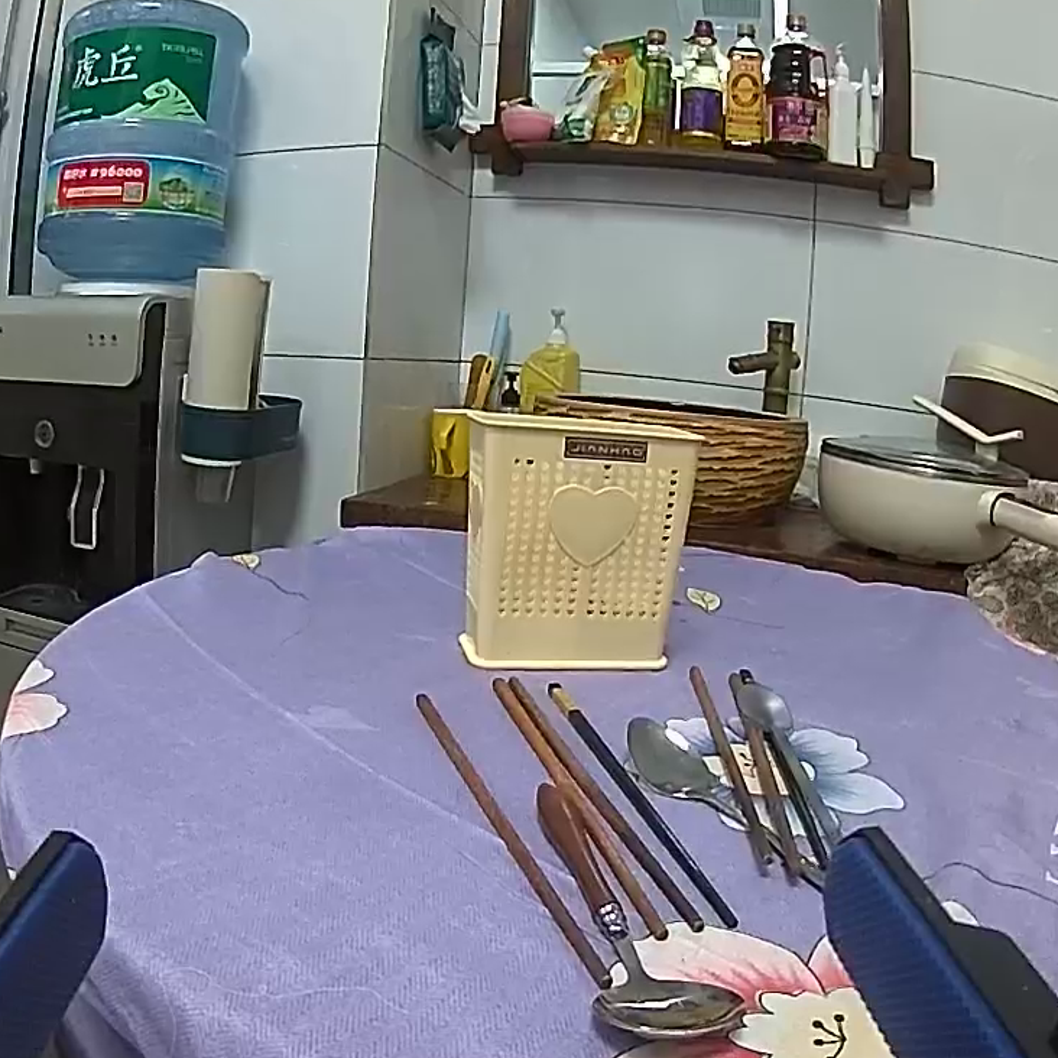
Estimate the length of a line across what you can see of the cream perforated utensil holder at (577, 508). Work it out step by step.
Real size ≈ 13.9 cm
Edges: (468, 538), (682, 547)
Size in the image = √((682 - 468)² + (547 - 538)²) = 214 px
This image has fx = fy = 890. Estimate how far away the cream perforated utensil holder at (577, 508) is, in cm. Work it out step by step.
Distance = focal length × real size / size in the image = 890 × 13.9 / 214 = 57.8 cm
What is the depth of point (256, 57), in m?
1.126
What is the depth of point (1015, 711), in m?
0.493
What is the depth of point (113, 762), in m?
0.395
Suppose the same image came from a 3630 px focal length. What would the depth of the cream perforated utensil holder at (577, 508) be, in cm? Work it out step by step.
Distance = focal length × real size / size in the image = 3630 × 13.9 / 214 = 235.8 cm
